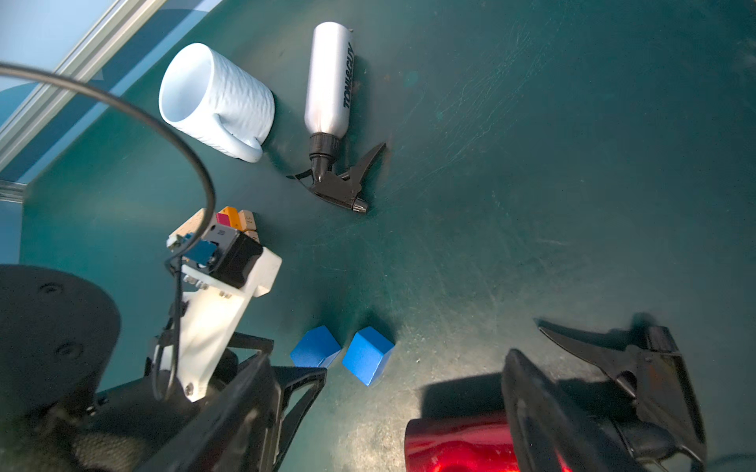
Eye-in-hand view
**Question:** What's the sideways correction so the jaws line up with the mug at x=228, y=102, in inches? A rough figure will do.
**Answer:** left: 6

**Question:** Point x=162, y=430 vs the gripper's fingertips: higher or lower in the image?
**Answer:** Lower.

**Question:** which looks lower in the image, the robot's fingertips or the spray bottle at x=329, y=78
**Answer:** The robot's fingertips.

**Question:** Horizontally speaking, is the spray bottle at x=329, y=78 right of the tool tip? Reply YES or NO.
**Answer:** NO.

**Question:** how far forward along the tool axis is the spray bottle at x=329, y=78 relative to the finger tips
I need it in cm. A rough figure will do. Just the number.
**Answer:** 24

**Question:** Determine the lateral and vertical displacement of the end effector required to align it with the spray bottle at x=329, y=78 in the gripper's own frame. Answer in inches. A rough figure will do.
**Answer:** left: 2; up: 3

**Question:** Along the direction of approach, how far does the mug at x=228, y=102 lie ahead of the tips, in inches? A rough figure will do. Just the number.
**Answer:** 10

